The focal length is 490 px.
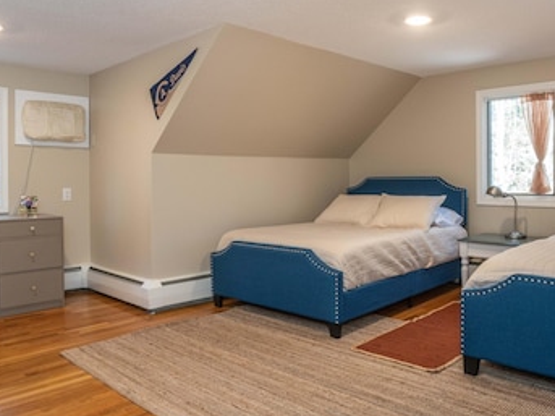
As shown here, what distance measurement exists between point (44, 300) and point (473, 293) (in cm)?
351

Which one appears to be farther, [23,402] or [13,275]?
[13,275]

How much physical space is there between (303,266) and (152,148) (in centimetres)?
160

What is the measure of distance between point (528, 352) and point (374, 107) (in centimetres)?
321

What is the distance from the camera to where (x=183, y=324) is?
3.80 meters

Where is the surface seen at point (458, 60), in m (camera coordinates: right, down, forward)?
(1.64, -1.34, 4.25)

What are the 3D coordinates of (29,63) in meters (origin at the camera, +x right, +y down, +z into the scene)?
(-2.20, -1.31, 4.60)

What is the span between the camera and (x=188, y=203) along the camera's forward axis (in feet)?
14.4

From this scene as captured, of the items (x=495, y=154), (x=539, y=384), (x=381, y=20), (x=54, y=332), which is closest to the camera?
(x=539, y=384)

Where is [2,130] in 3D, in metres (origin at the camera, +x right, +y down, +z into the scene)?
(-2.43, -0.71, 4.62)

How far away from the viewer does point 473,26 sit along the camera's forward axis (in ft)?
10.6

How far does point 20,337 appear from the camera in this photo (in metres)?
3.69

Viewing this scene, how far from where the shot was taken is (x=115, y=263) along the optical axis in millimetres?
4733

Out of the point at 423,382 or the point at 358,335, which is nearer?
the point at 423,382

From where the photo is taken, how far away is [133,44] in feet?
12.9

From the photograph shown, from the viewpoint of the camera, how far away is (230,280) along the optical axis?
4.11 metres

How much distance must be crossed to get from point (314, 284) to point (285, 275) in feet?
0.92

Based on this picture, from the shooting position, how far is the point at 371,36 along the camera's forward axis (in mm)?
3578

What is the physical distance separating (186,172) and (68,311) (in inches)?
59.1

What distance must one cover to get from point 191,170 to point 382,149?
2.24m

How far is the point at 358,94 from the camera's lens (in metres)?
4.75

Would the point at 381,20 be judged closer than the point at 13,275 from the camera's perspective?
Yes

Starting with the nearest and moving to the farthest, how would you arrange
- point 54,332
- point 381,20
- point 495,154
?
point 381,20
point 54,332
point 495,154
